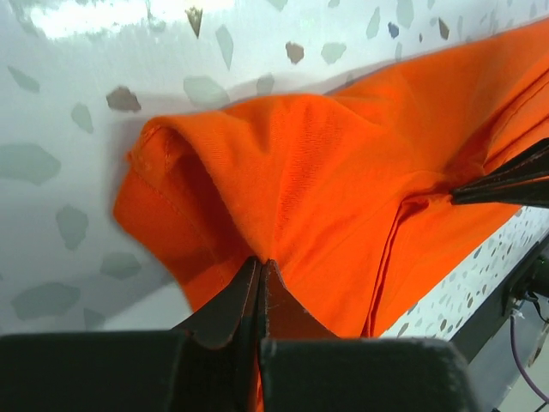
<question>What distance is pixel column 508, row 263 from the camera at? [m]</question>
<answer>0.51 m</answer>
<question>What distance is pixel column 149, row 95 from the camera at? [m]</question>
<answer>0.12 m</answer>
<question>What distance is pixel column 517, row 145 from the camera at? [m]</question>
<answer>0.34 m</answer>
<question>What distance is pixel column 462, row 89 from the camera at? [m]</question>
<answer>0.24 m</answer>
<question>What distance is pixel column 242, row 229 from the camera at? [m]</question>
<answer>0.14 m</answer>
